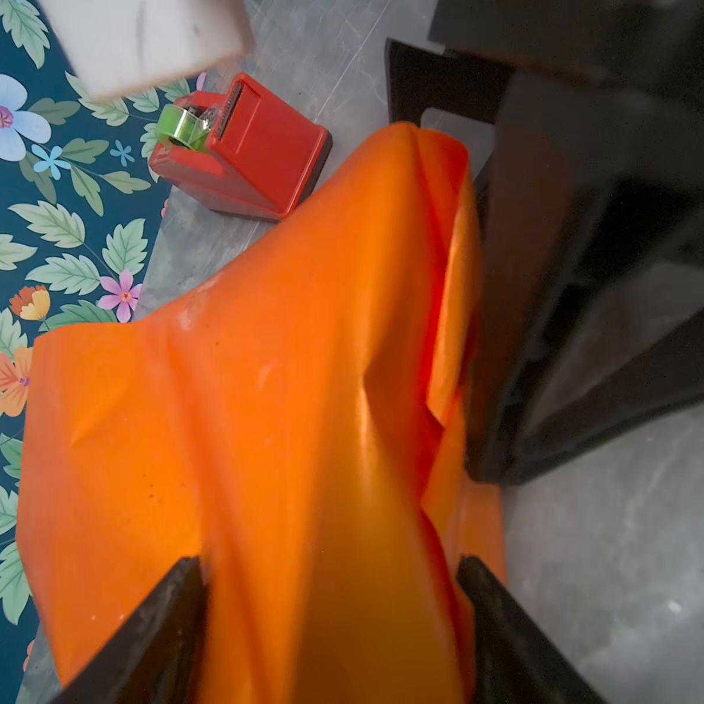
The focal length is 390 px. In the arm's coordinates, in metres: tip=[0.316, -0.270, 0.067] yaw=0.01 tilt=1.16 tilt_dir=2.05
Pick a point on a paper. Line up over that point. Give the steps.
Paper: pixel (278, 396)
Going straight down, the gripper lands at: (328, 585)
Gap right in the picture ~ 0.005 m, ignoring height (the point only appears left of the landing spot because of the viewpoint)
Gap up in the picture ~ 0.037 m
Picture right, in the arm's axes = (cos(yaw), sin(yaw)) = (cos(0.01), sin(0.01)) = (1.000, 0.010)
Picture up, in the arm's axes = (-sin(yaw), cos(yaw)) = (-0.010, 1.000)
Move = gap right * picture right + gap up * picture up = 0.005 * (1.000, 0.010) + 0.037 * (-0.010, 1.000) = (0.005, 0.037) m
Target = tip + move = (0.316, -0.270) + (0.005, 0.037) = (0.321, -0.233) m
Length of the move = sqrt(0.005**2 + 0.037**2) = 0.037 m
Lined up before the move (within 0.02 m)? 0.037 >= 0.02, so no
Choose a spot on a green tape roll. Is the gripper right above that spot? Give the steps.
Green tape roll: pixel (185, 125)
Going straight down, the gripper lands at: (328, 585)
Gap right in the picture ~ -0.113 m
Gap up in the picture ~ 0.264 m
Picture right, in the arm's axes = (cos(yaw), sin(yaw)) = (cos(0.01), sin(0.01)) = (1.000, 0.010)
Picture up, in the arm's axes = (-sin(yaw), cos(yaw)) = (-0.010, 1.000)
Move = gap right * picture right + gap up * picture up = -0.113 * (1.000, 0.010) + 0.264 * (-0.010, 1.000) = (-0.116, 0.263) m
Target = tip + move = (0.316, -0.270) + (-0.116, 0.263) = (0.200, -0.007) m
Length of the move = sqrt((-0.116)**2 + 0.263**2) = 0.287 m
Lined up (within 0.02 m)? 0.287 >= 0.02, so no
